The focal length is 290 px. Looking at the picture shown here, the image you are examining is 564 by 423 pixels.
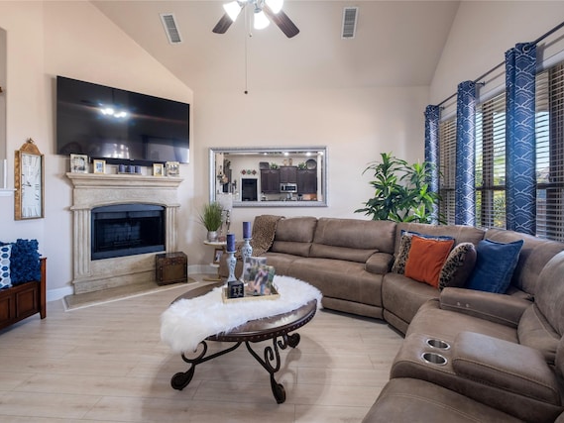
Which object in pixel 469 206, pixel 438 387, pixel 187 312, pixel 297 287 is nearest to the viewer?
pixel 438 387

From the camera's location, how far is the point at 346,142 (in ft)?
15.2

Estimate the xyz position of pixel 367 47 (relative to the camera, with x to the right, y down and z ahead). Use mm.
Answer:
(1170, -2259, 3948)

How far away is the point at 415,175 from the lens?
389 cm

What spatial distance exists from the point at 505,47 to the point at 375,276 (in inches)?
103

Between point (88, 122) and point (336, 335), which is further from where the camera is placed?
point (88, 122)

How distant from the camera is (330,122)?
4645 millimetres

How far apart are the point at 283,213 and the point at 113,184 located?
99.7 inches

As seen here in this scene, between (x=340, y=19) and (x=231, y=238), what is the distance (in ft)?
10.3

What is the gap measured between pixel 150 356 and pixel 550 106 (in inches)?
153

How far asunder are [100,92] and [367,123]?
3.86 meters

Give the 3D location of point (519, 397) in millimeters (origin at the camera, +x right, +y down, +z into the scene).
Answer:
(862, 675, 1039)

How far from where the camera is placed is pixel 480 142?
11.0ft

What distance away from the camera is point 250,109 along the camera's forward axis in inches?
188

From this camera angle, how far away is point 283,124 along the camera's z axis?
4.72 m

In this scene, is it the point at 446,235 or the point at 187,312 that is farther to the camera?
the point at 446,235

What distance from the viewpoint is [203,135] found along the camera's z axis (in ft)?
15.9

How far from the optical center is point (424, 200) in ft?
12.3

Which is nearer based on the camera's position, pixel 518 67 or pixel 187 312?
pixel 187 312

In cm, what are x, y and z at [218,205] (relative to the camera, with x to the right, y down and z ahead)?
(-101, -10, 459)

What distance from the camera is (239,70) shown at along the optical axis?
4427mm

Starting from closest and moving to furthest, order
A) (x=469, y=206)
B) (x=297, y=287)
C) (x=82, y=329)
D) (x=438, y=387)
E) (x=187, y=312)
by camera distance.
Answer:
1. (x=438, y=387)
2. (x=187, y=312)
3. (x=297, y=287)
4. (x=82, y=329)
5. (x=469, y=206)

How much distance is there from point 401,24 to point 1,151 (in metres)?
4.93
